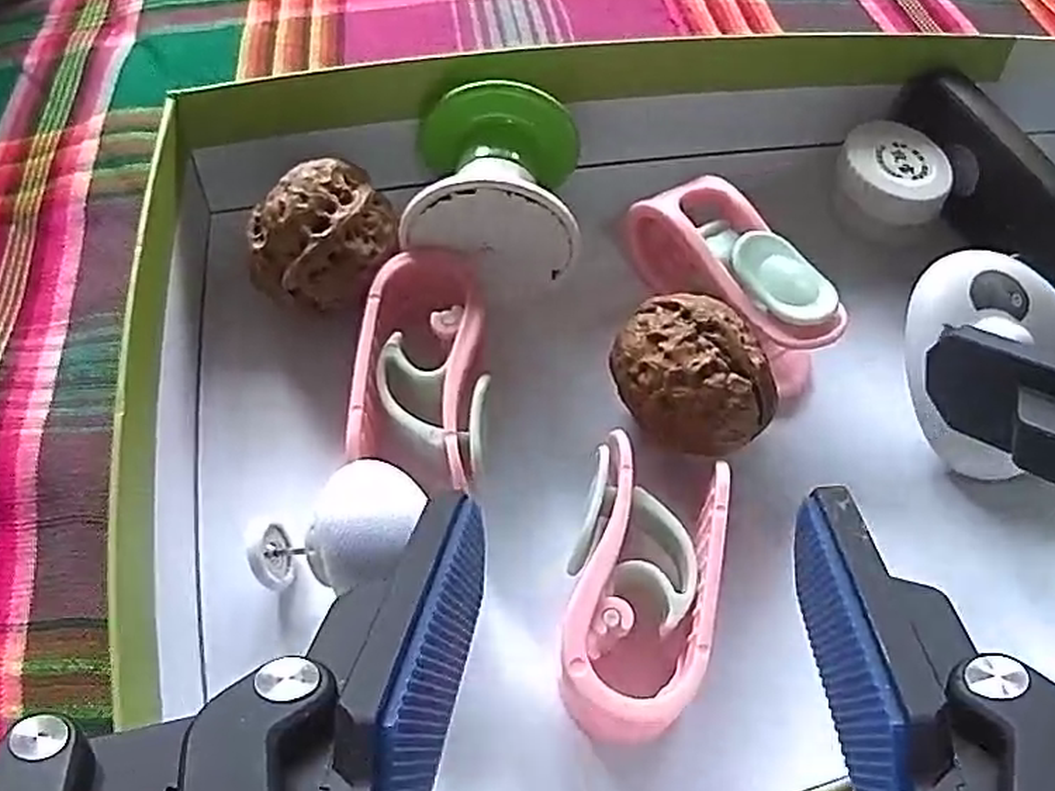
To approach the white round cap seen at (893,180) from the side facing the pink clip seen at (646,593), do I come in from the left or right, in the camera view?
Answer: left
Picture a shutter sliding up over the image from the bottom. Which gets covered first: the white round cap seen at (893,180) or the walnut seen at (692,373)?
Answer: the walnut
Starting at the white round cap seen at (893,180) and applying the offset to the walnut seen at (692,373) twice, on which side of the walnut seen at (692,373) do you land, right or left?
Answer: left
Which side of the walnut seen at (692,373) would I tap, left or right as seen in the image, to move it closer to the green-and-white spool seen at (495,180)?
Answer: right
